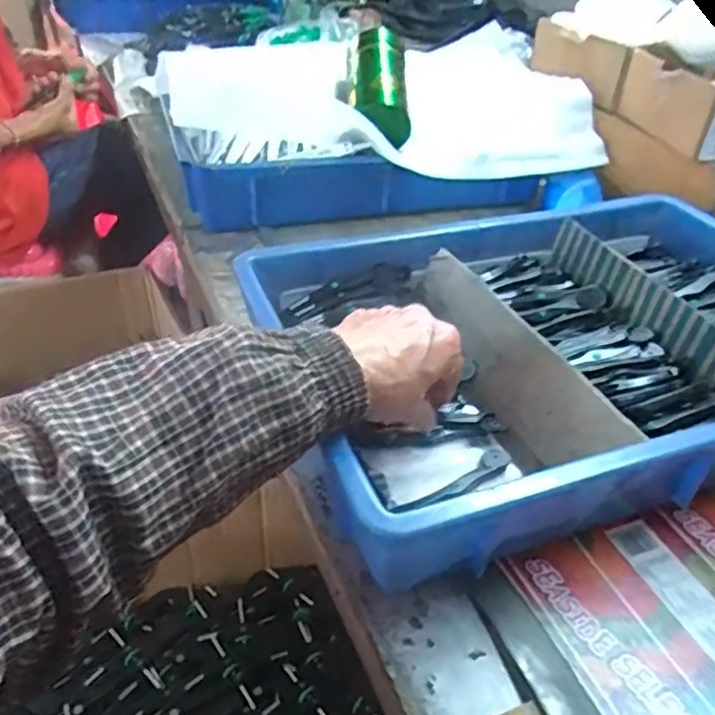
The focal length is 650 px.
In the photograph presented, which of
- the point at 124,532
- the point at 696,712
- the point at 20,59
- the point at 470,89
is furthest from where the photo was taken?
the point at 20,59

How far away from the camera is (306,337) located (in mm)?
326

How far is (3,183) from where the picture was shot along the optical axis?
995 millimetres

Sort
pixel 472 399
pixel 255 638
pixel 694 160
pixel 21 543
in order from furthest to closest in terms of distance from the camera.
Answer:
1. pixel 694 160
2. pixel 255 638
3. pixel 472 399
4. pixel 21 543

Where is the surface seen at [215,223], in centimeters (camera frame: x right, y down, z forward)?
(-15.5, -14.5, 71.7)

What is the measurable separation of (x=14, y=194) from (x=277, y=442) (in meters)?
0.917

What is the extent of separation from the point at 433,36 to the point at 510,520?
924 mm

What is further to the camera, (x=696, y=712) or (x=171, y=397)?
(x=696, y=712)

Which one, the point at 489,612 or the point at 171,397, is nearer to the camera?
the point at 171,397

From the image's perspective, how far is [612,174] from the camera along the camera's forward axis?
31.28 inches

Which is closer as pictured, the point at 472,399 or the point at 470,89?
the point at 472,399

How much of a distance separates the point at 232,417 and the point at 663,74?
64.5cm

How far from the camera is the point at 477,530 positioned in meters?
0.329

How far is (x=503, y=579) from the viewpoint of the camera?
37.1 centimetres

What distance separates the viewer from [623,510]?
1.321 ft

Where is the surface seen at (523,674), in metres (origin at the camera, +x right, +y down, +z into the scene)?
(0.084, 0.161, 0.324)

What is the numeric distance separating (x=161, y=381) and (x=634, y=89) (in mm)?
690

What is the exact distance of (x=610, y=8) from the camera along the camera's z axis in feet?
2.631

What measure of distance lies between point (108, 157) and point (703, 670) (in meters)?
1.090

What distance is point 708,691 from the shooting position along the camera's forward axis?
0.324 meters

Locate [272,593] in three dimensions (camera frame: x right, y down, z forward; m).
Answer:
(-0.083, 0.231, 0.628)

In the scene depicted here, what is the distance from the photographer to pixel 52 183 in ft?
3.575

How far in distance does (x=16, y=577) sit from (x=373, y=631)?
184mm
